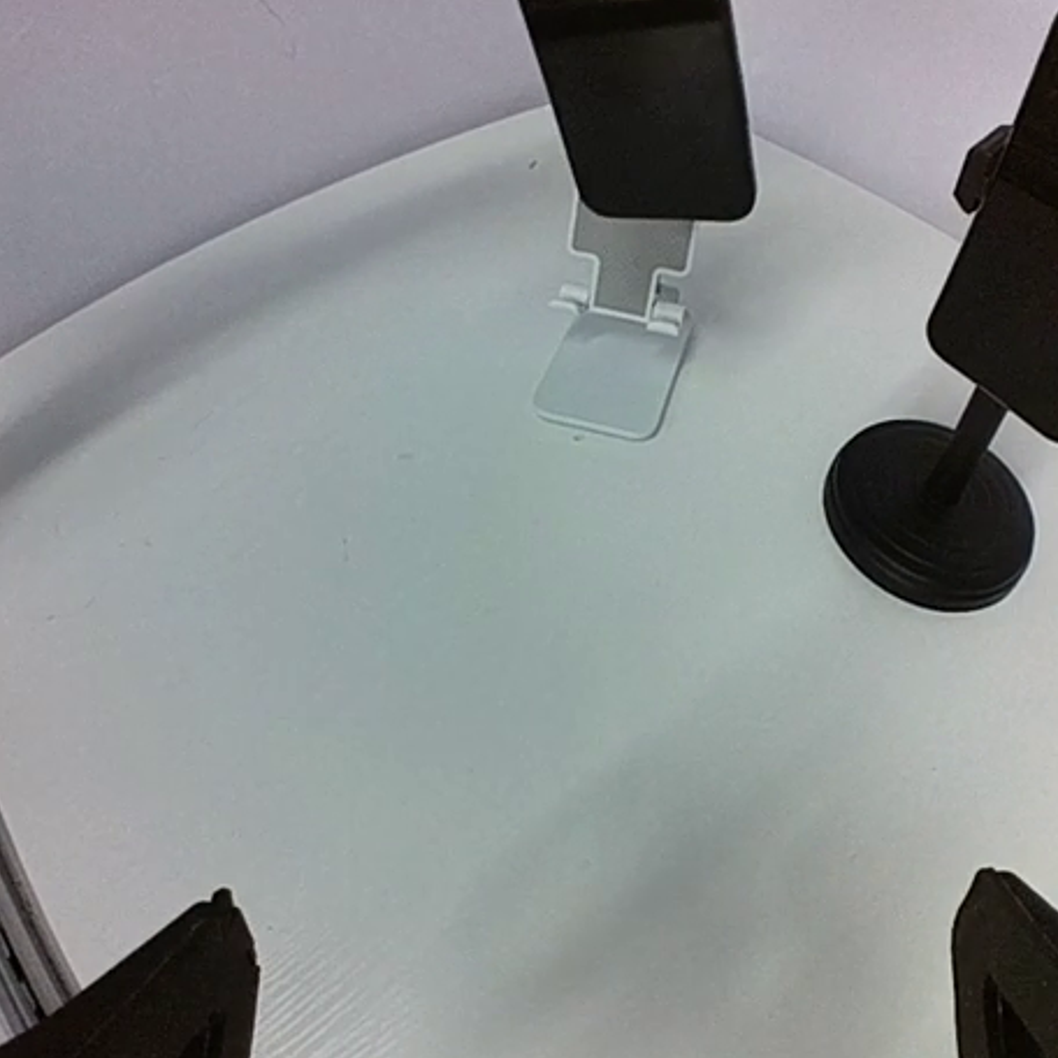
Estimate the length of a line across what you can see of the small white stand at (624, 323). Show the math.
True span ≈ 6.9 cm
Endpoints: (571, 312), (687, 336)
Span in pixels = sqrt((687 - 571)^2 + (336 - 312)^2) = 118 px
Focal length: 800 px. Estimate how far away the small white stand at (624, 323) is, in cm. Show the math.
Depth = focal length * true span / span in pixels = 800 * 6.9 / 118 = 46.8 cm
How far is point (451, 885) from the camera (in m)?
0.271
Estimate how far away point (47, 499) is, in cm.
37.2
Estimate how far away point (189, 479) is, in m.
0.382
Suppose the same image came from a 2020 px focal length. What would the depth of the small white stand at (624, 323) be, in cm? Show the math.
Depth = focal length * true span / span in pixels = 2020 * 6.9 / 118 = 118.1 cm
